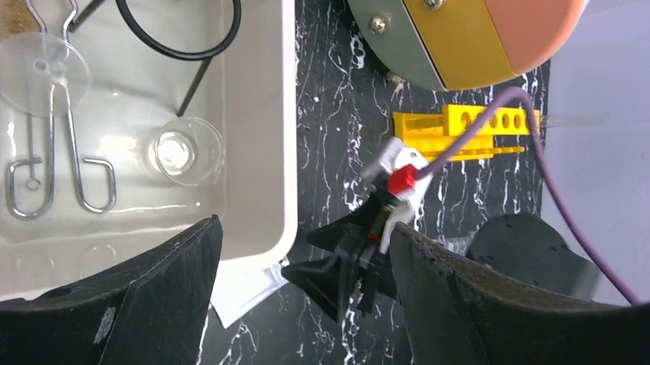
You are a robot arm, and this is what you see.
<question>how far in front of the tool tip is the thin metal rod at (206, 61), along the approach
Answer in inches. A rough figure will do.</question>
<answer>6 inches</answer>
<question>Gripper needs to go left or right to reach the thin metal rod at (206, 61)?</question>
<answer>Left</answer>
<question>tool tip to the white tub at (26, 255), distance please
Answer in inches. A rough figure will do.</question>
<answer>8 inches</answer>
